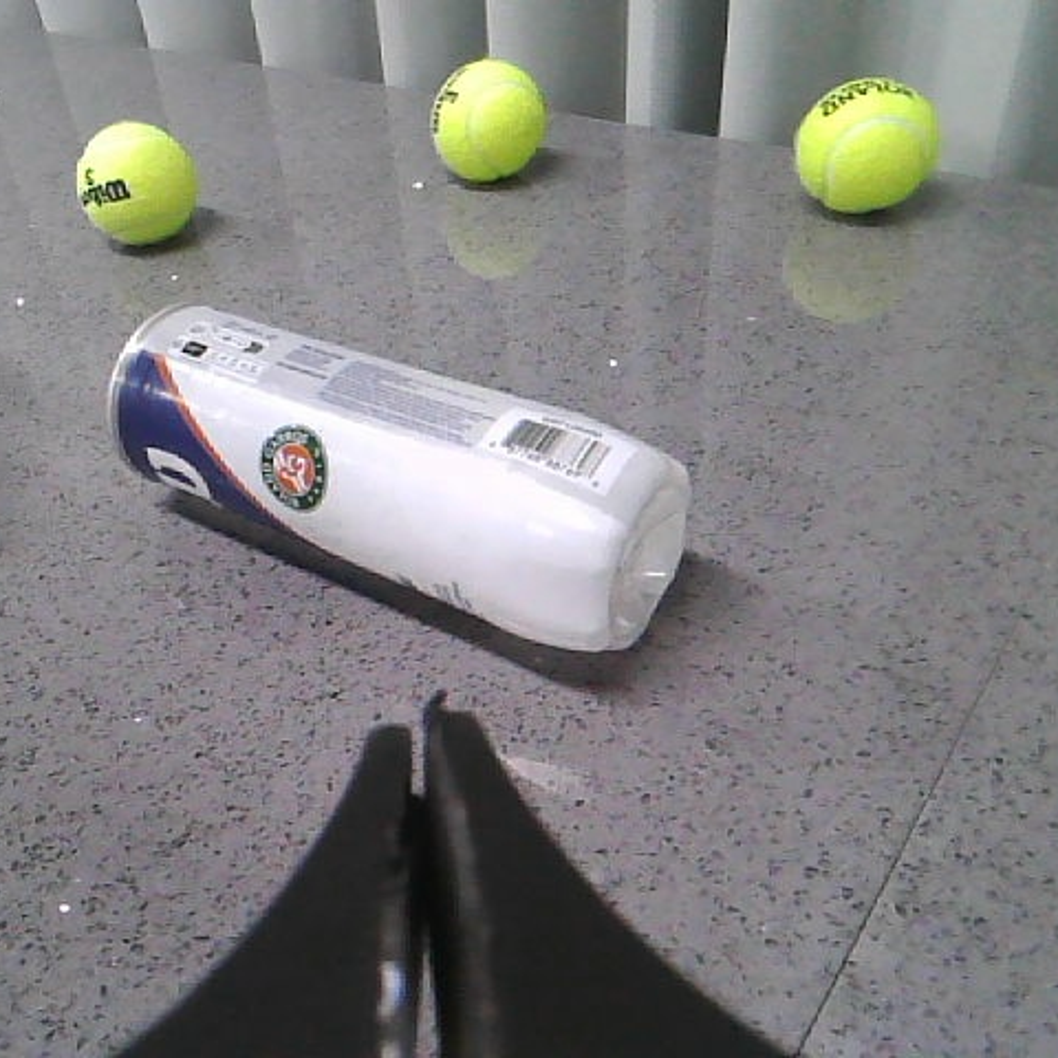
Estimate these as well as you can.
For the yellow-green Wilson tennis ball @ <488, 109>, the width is 6.4 centimeters.
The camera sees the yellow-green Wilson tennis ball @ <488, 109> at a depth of 58.6 centimeters.
